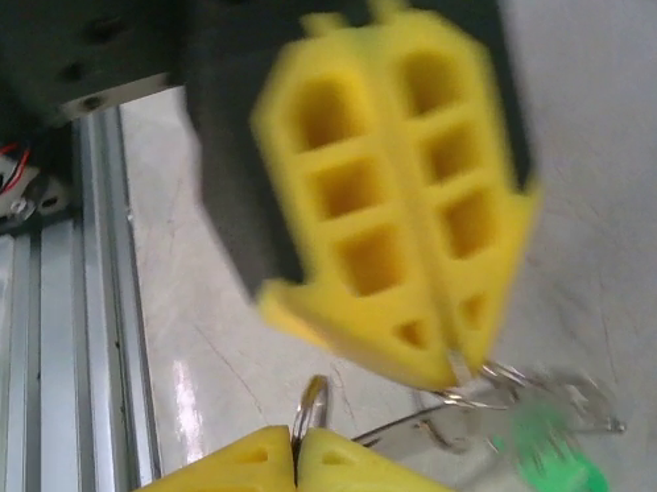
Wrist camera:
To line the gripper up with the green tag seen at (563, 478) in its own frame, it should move 108 millimeters to the right and 94 millimeters down.
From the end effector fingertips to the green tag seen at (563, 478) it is 164 millimeters.
